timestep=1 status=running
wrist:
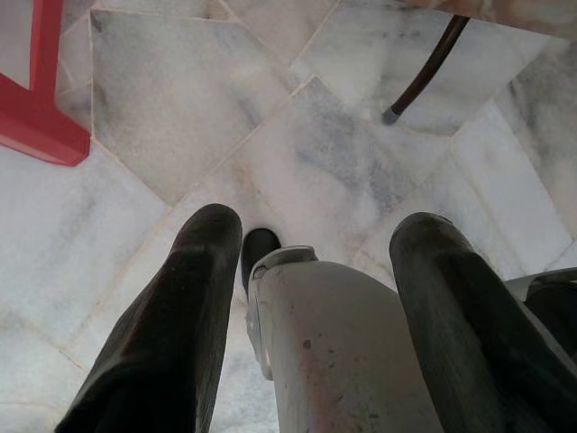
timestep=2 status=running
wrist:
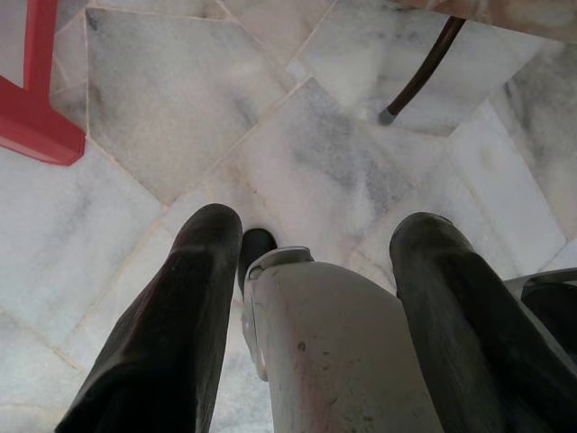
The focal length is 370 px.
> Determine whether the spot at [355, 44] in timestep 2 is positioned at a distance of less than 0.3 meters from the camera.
No
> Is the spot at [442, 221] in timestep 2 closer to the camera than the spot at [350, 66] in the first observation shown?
Yes
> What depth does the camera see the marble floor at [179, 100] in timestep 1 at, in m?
0.604 meters
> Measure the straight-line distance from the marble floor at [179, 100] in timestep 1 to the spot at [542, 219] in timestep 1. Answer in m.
0.699 meters
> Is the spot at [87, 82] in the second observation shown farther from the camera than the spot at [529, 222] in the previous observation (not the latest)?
No
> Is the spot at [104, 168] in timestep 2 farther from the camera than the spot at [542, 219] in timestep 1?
No
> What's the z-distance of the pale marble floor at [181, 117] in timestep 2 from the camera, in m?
0.605 meters
